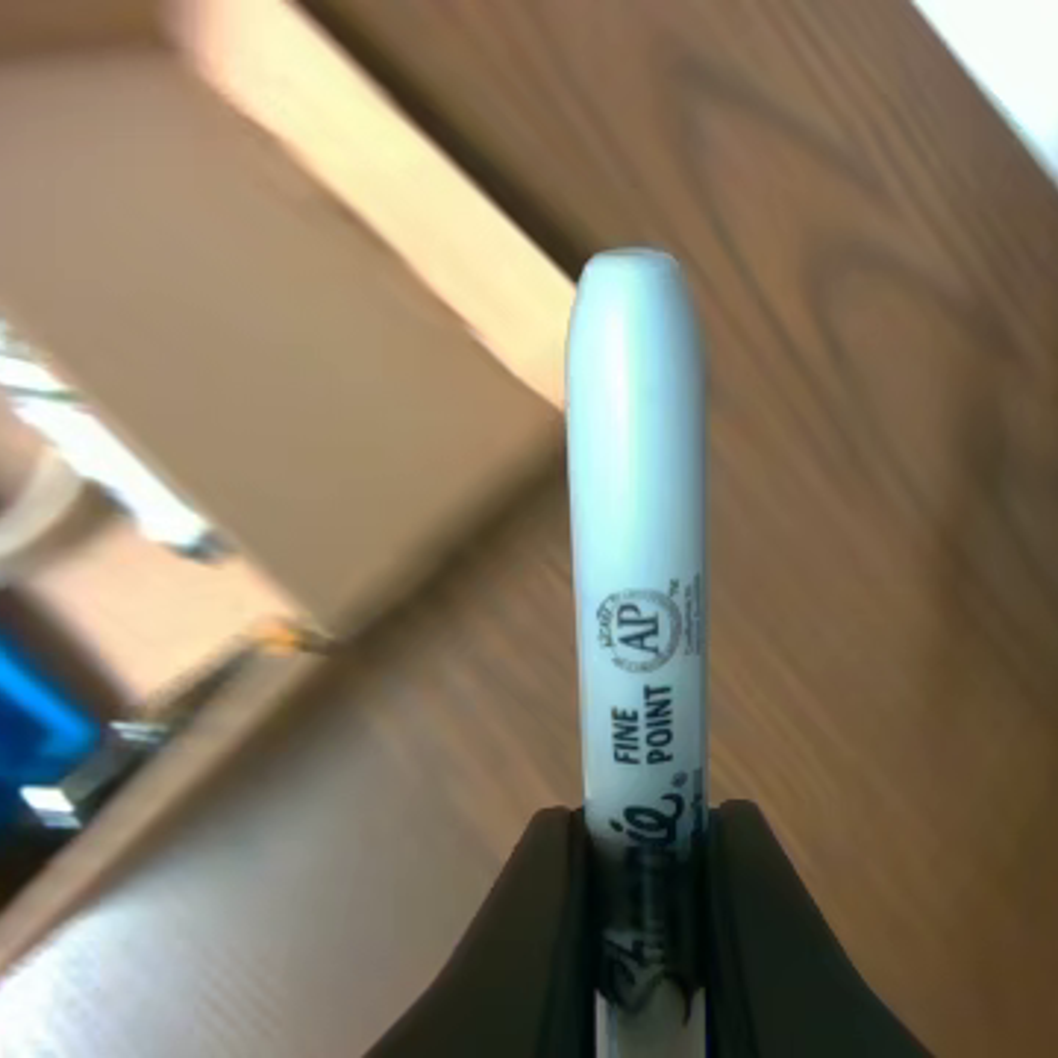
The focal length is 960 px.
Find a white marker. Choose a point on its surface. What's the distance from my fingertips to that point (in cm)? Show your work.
Where the fingertips would meet: pixel (653, 874), depth ≈ 9.5 cm
White marker: pixel (636, 351), depth ≈ 7.7 cm
Forward = object depth - fingertip depth = 7.7 - 9.5 = -1.8 cm
Right of the fingertips ≈ -0.1 cm
Down from the fingertips ≈ -4.9 cm
Straight-line distance = √(forward² + right² + down²) = √((-1.8)² + (-0.1)² + (-4.9)²) = 5.2 cm
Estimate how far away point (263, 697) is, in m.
0.234
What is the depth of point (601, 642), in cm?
8.2
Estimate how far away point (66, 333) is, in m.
0.243
